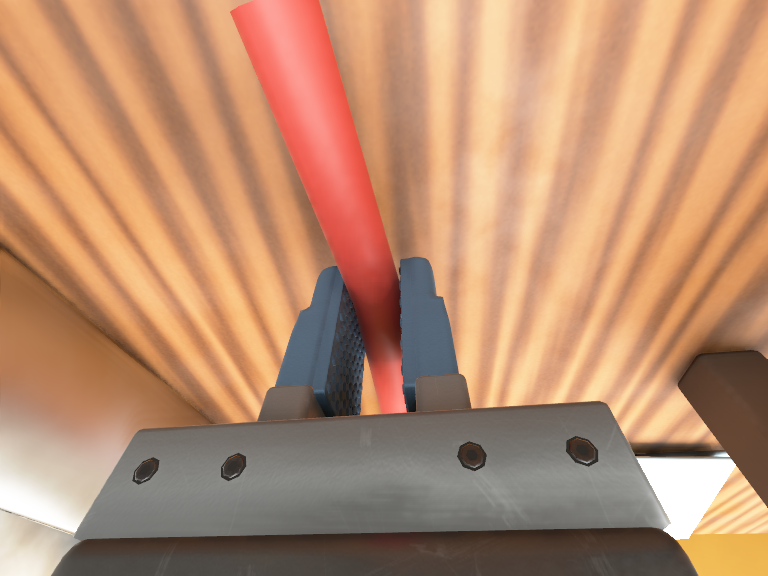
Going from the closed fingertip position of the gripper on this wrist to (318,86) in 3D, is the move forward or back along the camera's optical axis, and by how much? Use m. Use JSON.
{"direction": "back", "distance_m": 0.060}

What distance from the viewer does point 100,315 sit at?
0.650ft

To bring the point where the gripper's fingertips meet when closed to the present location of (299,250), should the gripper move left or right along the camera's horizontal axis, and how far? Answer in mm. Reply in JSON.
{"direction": "left", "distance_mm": 40}

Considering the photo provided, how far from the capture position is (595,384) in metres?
0.229

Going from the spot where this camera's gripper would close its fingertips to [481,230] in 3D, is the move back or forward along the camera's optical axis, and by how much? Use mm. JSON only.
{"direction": "forward", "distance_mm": 25}

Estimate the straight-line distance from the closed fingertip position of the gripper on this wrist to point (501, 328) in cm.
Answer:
9.7

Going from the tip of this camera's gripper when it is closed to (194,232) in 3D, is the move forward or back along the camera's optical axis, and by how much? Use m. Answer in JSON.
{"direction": "forward", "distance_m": 0.029}

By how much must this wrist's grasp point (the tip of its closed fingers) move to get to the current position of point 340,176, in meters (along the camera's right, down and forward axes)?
(-0.010, -0.032, -0.049)

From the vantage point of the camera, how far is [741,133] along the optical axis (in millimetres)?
127

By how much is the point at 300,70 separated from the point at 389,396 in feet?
0.390

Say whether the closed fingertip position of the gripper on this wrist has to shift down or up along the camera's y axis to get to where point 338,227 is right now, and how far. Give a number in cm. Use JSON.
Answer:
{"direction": "up", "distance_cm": 2.1}

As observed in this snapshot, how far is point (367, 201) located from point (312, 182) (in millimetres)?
15

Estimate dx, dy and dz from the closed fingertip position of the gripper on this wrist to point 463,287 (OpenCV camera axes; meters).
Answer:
(0.043, -0.005, 0.047)

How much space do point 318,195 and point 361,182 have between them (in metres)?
0.012

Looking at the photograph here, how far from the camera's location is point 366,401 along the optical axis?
0.250 meters

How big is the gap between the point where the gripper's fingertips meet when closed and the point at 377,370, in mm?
28

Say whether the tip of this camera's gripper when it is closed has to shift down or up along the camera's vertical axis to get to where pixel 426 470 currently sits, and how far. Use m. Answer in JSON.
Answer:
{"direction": "down", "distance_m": 0.026}

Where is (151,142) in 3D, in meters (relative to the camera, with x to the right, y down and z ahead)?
(-0.092, -0.058, 0.134)

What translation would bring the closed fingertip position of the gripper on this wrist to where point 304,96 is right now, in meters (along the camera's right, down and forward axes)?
(-0.016, -0.045, -0.060)

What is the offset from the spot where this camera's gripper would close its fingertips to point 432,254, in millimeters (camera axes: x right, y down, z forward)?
(25, -21, 34)
